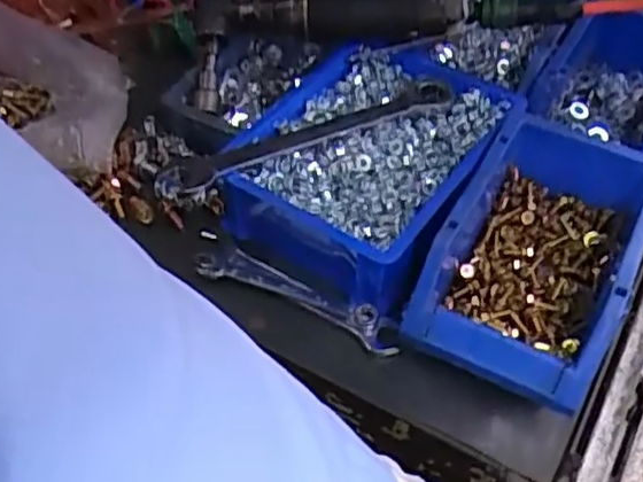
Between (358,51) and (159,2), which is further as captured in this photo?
(159,2)

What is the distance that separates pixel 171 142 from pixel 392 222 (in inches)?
7.58

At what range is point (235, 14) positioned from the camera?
0.59 m

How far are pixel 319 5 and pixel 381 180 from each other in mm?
150

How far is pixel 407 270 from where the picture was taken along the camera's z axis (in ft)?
1.60

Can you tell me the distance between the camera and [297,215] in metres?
0.50

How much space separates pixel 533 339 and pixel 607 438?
0.08m

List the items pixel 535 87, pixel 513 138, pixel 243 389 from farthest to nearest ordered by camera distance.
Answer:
pixel 535 87 → pixel 513 138 → pixel 243 389

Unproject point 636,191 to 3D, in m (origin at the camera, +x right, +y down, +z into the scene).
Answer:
(0.211, -0.033, 0.512)

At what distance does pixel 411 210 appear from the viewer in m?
0.50

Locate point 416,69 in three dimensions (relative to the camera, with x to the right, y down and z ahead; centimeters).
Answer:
(7.4, -13.4, 59.6)

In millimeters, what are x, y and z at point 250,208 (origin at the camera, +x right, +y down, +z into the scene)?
(-48, -22, 522)

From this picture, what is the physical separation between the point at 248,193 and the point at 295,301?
0.08 metres

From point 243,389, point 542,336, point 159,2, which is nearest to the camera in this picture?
point 243,389

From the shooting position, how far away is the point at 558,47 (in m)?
0.58

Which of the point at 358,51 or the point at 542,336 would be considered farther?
the point at 358,51

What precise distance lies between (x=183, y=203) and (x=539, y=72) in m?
0.28

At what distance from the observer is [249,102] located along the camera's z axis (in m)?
0.60

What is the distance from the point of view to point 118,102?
22.44 inches

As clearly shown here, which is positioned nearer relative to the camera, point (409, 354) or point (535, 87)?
point (409, 354)

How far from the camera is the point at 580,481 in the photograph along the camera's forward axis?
1.458 feet

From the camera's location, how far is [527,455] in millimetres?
450

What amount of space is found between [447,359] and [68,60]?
0.34 metres
